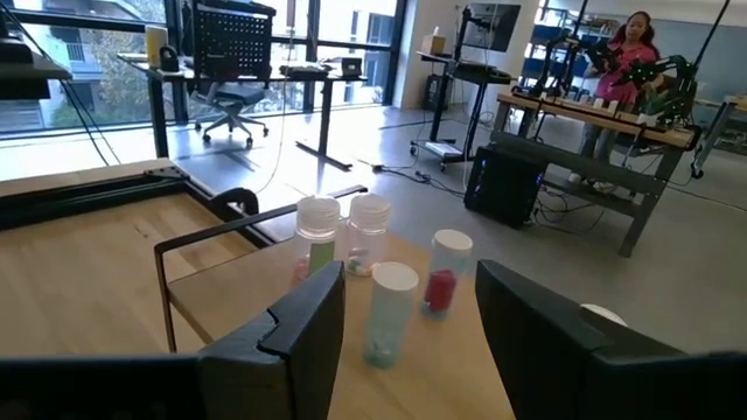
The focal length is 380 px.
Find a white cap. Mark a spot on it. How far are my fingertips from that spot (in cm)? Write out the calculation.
Where the fingertips would meet: at (417, 274), depth ≈ 10.9 cm
White cap: at (369, 205), depth ≈ 29.3 cm
Ahead = object depth - fingertip depth = 29.3 - 10.9 = 18.4 cm
Right of the fingertips ≈ -2.0 cm
Down from the fingertips ≈ -2.1 cm
Total distance = √(ahead² + right² + down²) = √(18.4² + (-2.0)² + (-2.1)²) = 18.6 cm
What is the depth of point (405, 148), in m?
4.038
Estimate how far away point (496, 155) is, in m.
2.688
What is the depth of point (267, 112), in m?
4.066
